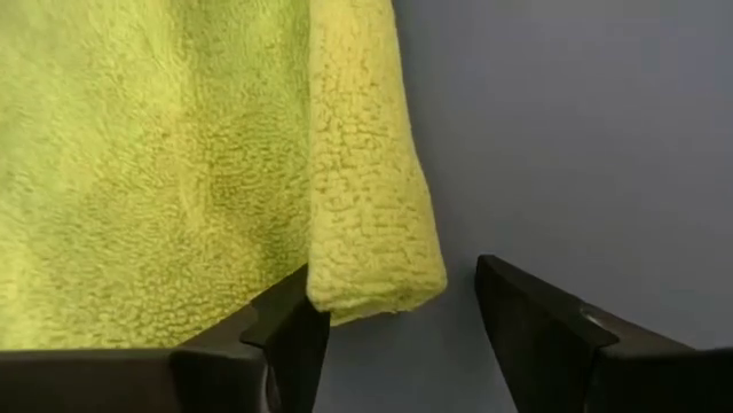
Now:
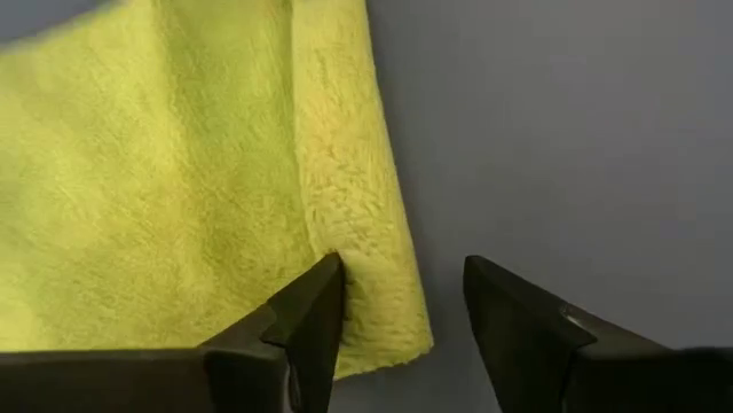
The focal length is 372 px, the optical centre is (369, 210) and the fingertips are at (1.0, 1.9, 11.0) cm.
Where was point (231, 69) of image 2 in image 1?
[240, 14]
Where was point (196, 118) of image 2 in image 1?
[203, 63]
